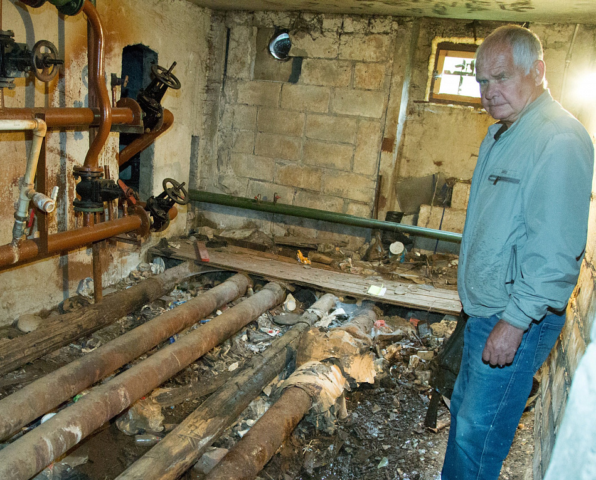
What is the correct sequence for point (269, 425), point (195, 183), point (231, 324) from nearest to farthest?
point (269, 425) → point (231, 324) → point (195, 183)

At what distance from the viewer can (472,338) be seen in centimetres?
205

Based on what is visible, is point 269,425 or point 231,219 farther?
point 231,219

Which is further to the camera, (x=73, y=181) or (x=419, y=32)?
(x=419, y=32)

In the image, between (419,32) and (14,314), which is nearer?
(14,314)

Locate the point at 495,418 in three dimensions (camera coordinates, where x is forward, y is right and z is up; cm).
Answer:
(192, 84, -76)

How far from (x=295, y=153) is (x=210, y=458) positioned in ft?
13.2

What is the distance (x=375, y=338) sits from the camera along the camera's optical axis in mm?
4035

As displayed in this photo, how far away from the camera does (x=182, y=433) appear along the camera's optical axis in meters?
2.50

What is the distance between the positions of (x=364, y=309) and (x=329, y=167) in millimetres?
2016

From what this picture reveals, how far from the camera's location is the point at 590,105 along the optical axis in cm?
420

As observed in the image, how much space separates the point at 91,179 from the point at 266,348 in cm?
188

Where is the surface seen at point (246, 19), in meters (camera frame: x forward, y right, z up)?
(5.68, -0.65, 2.77)

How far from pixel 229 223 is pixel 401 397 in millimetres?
3483

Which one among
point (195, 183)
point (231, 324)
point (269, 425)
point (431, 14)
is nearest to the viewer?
point (269, 425)

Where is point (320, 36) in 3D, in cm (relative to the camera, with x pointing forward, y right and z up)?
(543, 27, 245)

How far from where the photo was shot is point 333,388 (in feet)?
10.0

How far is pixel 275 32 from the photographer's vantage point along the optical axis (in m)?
5.61

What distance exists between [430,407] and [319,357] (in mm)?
826

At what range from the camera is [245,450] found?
7.59 ft

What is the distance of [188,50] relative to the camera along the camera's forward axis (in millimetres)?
5371

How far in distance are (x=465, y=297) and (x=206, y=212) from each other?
4.63 metres

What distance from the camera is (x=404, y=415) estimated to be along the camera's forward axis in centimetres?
325
